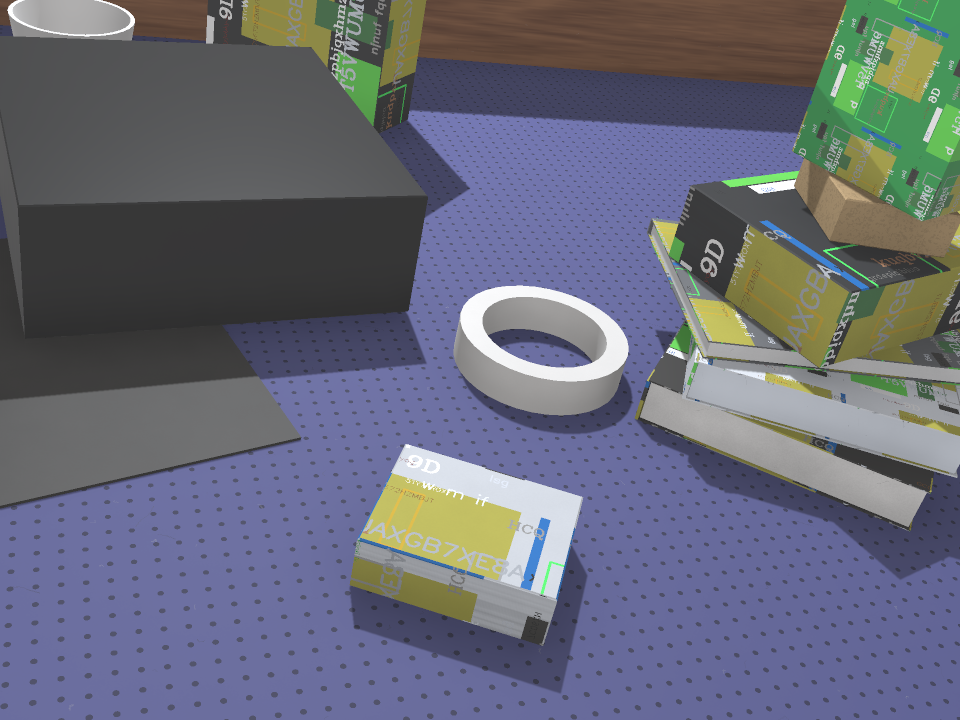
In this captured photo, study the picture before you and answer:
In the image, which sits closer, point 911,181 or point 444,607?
point 444,607

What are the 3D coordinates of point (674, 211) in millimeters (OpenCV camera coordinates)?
(158, -121, 892)

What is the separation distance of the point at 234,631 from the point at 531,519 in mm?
140

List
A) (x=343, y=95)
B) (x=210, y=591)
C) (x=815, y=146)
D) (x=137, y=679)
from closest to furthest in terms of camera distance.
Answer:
(x=137, y=679)
(x=210, y=591)
(x=815, y=146)
(x=343, y=95)

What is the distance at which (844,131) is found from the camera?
61.5 centimetres

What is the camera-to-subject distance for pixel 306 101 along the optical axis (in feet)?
2.383

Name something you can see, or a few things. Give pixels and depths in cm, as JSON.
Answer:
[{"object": "box", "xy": [195, 188], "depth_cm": 59.7}]

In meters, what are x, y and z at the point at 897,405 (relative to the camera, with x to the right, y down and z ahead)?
(0.228, 0.025, 0.599)

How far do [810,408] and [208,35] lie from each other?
613mm

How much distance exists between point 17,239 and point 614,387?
338mm

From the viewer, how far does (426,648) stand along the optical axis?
46.9 centimetres

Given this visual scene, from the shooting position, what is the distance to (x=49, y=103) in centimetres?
65.2

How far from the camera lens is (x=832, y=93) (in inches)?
24.22

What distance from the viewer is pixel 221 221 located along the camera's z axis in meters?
0.598

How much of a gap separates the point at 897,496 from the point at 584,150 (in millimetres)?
472

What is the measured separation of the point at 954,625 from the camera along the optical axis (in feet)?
1.778

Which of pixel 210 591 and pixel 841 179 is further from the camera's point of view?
pixel 841 179

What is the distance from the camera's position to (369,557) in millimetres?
478
